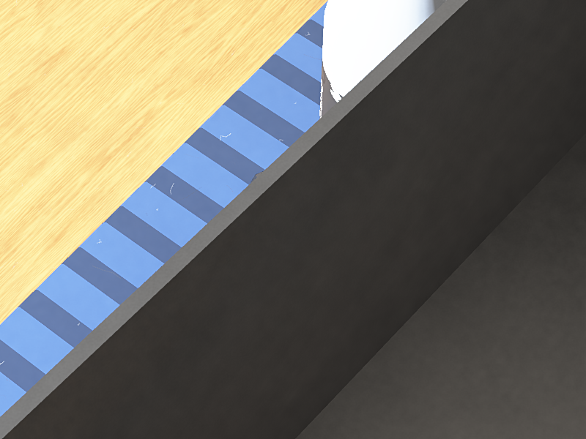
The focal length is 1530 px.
In this image, which is closer: the point at x=158, y=330 or the point at x=320, y=22?
the point at x=158, y=330
In this image, which is closer: the point at x=354, y=363 or the point at x=104, y=190?
the point at x=354, y=363
Depth reading at the point at x=320, y=58 (m)?
0.778 meters
What's the depth to the point at x=522, y=287 (m)?
0.701 meters
Range to the point at x=543, y=374 (m)?
0.678 meters
Not the pixel distance, the real one: how far is the point at x=522, y=287 from the point at x=320, y=58 (m)?
0.164 meters
What's the distance between the point at x=320, y=22 and the point at x=104, y=190 (m)?
0.881 meters
